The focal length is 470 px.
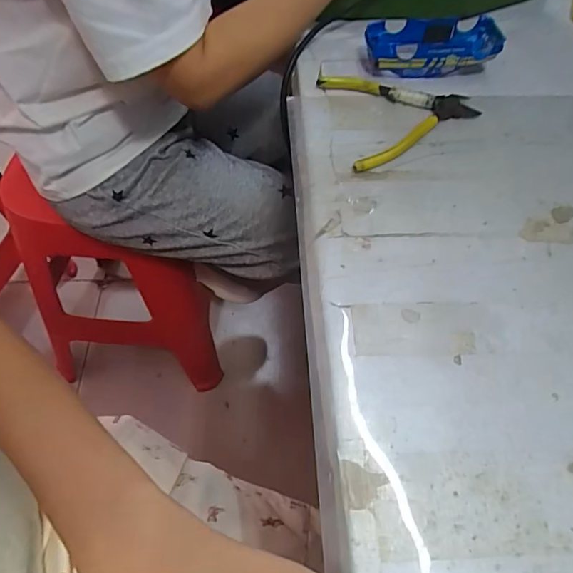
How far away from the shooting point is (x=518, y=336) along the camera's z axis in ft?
0.998

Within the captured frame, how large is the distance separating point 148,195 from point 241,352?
590 mm

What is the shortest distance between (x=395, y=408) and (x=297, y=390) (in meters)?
0.816

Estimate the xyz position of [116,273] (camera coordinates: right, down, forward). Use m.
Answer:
(-0.459, -0.035, 1.271)

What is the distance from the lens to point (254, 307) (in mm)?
1166

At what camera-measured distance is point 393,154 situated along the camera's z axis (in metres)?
0.403

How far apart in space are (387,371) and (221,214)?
397 mm

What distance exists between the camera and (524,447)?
26.2 cm

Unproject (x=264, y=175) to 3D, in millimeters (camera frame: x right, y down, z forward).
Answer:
(-31, -154, 652)

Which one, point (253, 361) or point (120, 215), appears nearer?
point (120, 215)

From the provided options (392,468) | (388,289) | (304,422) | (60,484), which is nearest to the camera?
(60,484)

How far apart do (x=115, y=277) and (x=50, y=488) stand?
1115 millimetres

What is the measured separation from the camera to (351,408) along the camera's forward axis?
0.273 metres

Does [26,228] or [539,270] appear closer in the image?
[539,270]

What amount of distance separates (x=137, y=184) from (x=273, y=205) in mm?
179

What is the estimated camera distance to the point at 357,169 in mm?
394

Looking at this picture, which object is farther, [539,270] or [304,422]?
[304,422]

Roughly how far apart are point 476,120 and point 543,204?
11.6 cm

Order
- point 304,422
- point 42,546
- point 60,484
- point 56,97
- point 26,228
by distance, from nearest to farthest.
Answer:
point 60,484 → point 42,546 → point 56,97 → point 26,228 → point 304,422

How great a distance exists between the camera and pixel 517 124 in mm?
448

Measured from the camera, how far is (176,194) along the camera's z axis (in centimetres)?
61.6

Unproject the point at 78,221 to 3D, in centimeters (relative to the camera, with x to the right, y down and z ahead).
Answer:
(-28.8, -9.0, 65.2)

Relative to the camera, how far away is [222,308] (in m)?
1.186
